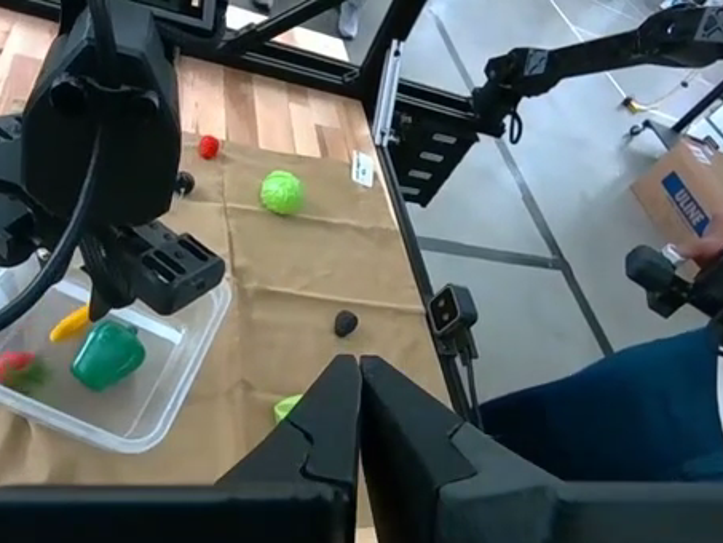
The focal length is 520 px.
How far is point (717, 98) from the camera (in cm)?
330.9
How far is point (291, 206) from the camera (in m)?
0.60
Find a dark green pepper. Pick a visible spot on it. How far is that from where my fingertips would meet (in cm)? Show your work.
Where the fingertips would meet: at (367, 382), depth ~ 11.0 cm
Dark green pepper: at (112, 353), depth ~ 39.6 cm
Ahead = object depth - fingertip depth = 39.6 - 11.0 = 28.6 cm
Right of the fingertips ~ -16.9 cm
Down from the fingertips ~ 2.8 cm
Distance = sqrt(ahead**2 + right**2 + down**2) = sqrt(28.6**2 + (-16.9)**2 + 2.8**2) = 33.3 cm
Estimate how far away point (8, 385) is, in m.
0.39
